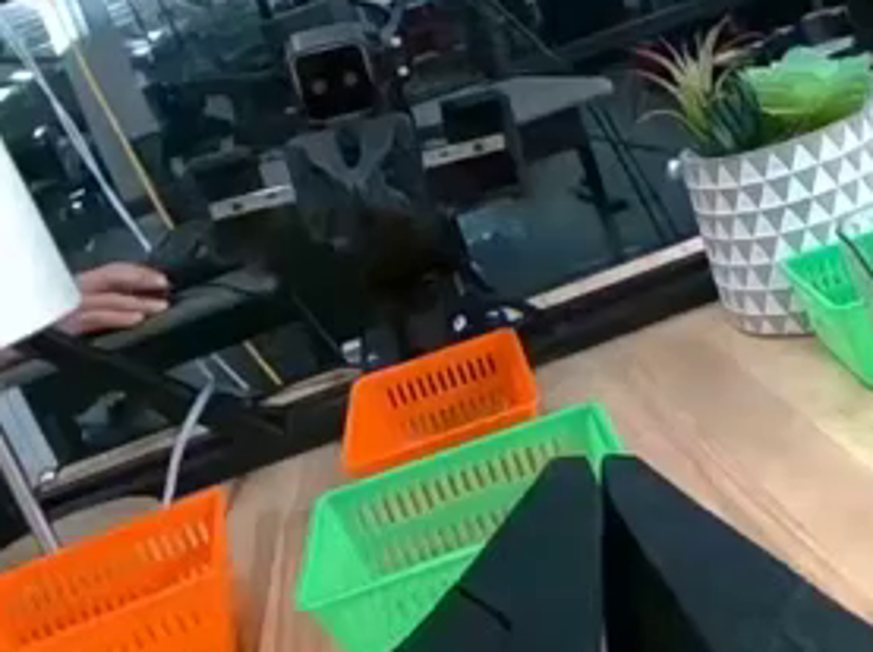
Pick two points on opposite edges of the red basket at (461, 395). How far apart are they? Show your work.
Real size ≈ 11.3 cm
Edges: (344, 433), (528, 369)
Size in the image = sqrt((528 - 344)^2 + (433 - 369)^2) = 195 px
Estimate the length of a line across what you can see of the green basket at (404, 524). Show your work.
Real size ≈ 13.5 cm
Edges: (312, 612), (533, 420)
Size in the image = sqrt((533 - 312)^2 + (612 - 420)^2) = 293 px
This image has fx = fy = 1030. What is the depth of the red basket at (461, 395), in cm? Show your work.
Depth = focal length * real size / size in the image = 1030 * 11.3 / 195 = 59.7 cm
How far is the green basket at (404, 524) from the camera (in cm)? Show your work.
Depth = focal length * real size / size in the image = 1030 * 13.5 / 293 = 47.5 cm
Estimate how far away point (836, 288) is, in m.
0.625
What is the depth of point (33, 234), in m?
0.596
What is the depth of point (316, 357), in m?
1.151
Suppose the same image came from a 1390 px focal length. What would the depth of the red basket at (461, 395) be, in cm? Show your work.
Depth = focal length * real size / size in the image = 1390 * 11.3 / 195 = 80.5 cm
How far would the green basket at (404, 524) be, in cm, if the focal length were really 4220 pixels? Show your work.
Depth = focal length * real size / size in the image = 4220 * 13.5 / 293 = 194.4 cm
